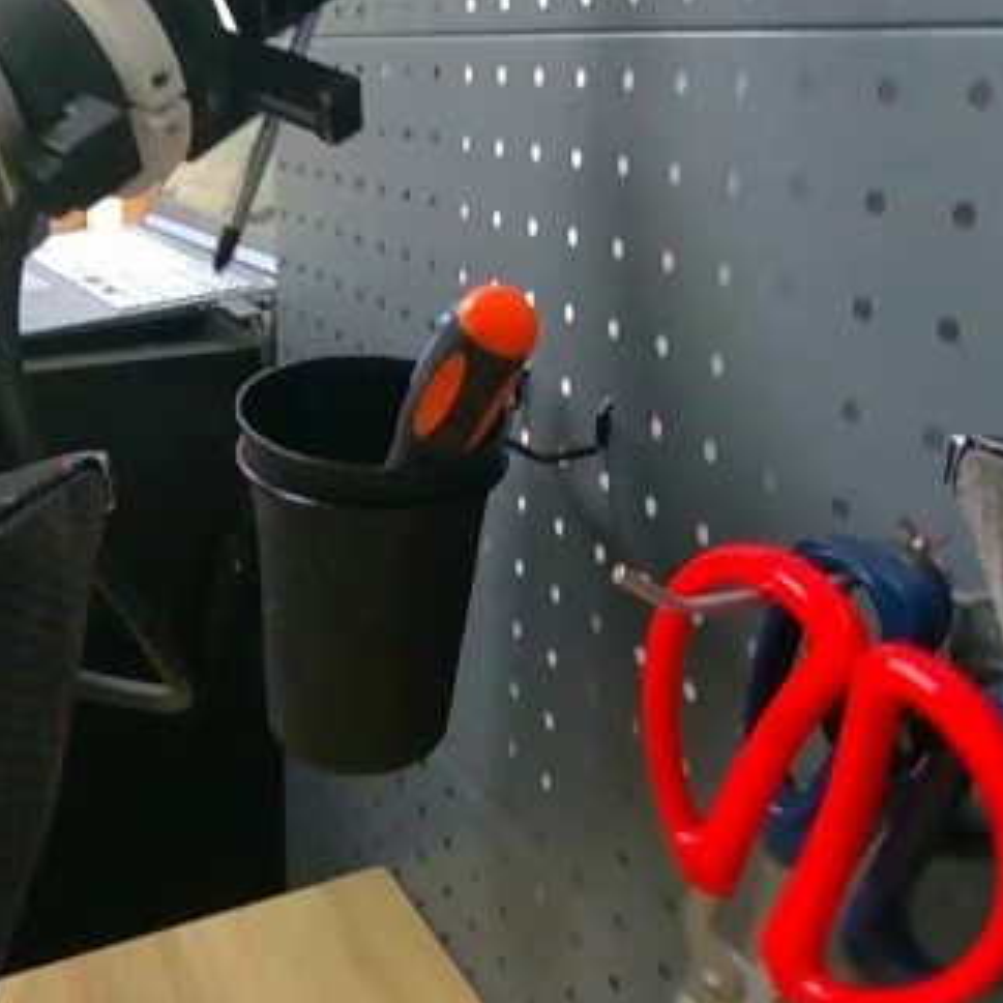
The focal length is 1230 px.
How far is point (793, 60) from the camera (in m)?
0.29
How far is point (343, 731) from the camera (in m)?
0.38
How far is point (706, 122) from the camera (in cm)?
32.1
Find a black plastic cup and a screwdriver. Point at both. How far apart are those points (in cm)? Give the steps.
Black plastic cup: at (367, 548), depth ≈ 34.0 cm
Screwdriver: at (467, 377), depth ≈ 31.9 cm
Difference across the image ≈ 5.4 cm
Depth difference = 34.0 − 31.9 = 2.1 cm
Total distance = √(difference across the image² + depth difference²) = √(5.4² + 2.1²) = 5.8 cm
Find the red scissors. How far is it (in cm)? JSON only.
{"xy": [858, 678], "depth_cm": 21.7}
